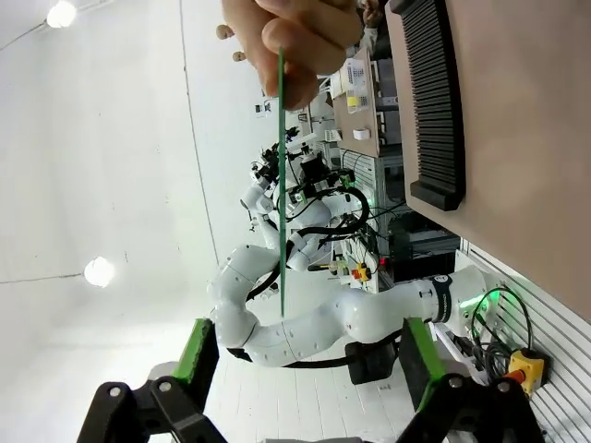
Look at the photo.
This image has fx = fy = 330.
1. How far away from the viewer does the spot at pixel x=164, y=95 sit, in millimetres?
Somewhere near 4464 millimetres.
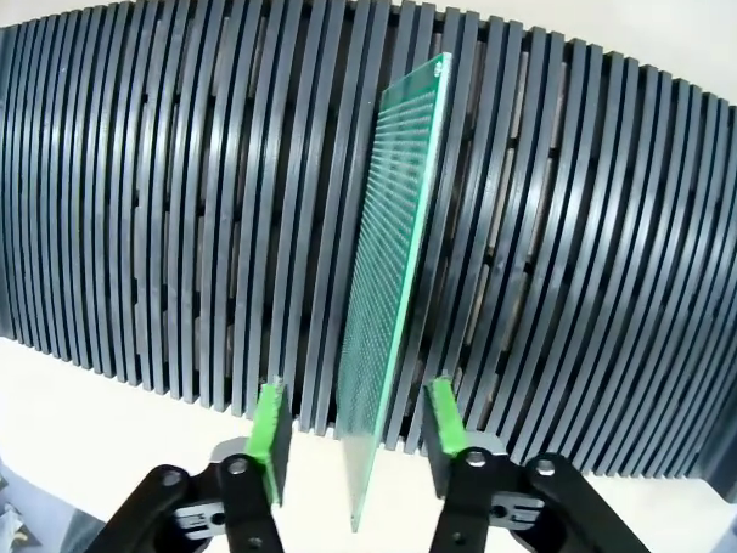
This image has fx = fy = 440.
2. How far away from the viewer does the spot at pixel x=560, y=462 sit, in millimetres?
Somewhere near 102 millimetres.
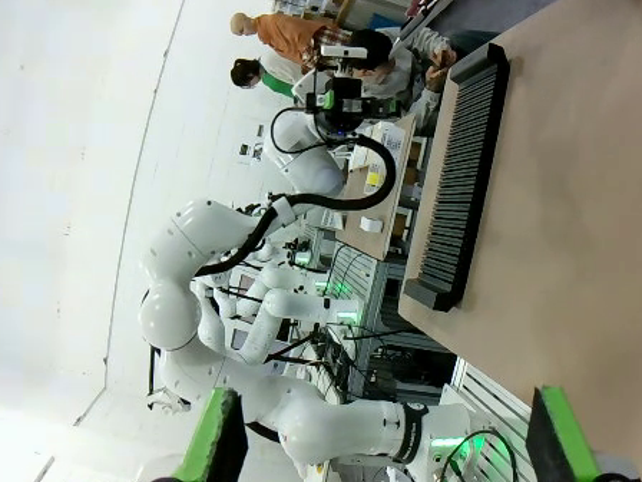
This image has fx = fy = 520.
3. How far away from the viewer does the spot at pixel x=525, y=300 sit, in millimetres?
Somewhere near 658 millimetres.
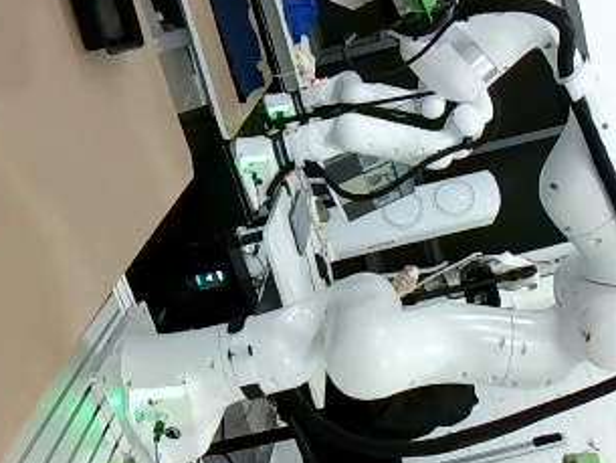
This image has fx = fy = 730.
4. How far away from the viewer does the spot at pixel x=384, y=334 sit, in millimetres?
Somewhere near 886 millimetres.
